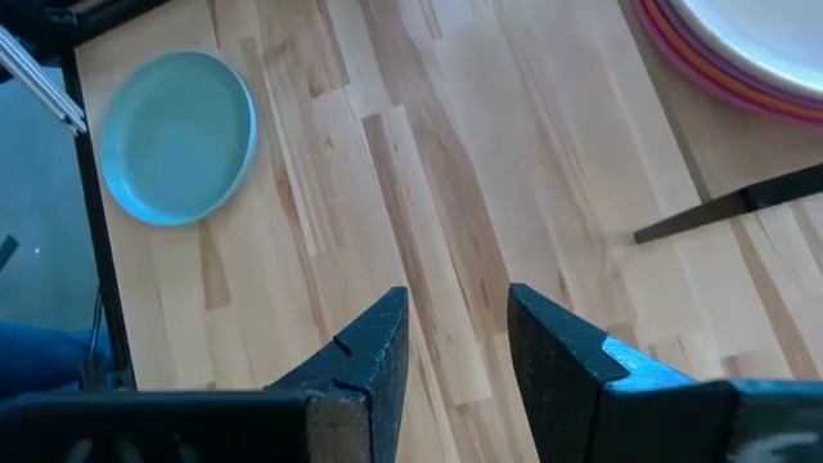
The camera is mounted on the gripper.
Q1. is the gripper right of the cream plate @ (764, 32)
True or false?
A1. false

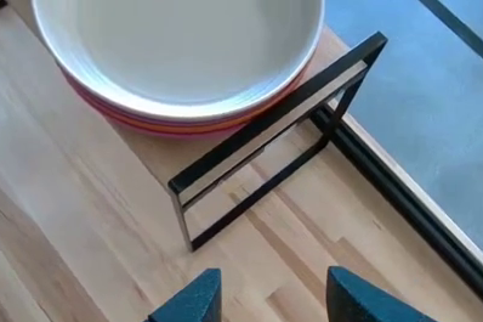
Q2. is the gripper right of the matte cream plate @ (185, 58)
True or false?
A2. true

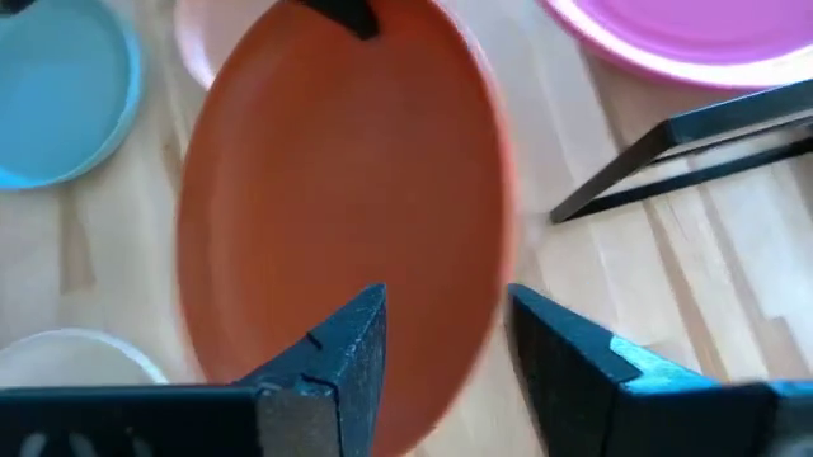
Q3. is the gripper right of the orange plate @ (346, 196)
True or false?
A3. true

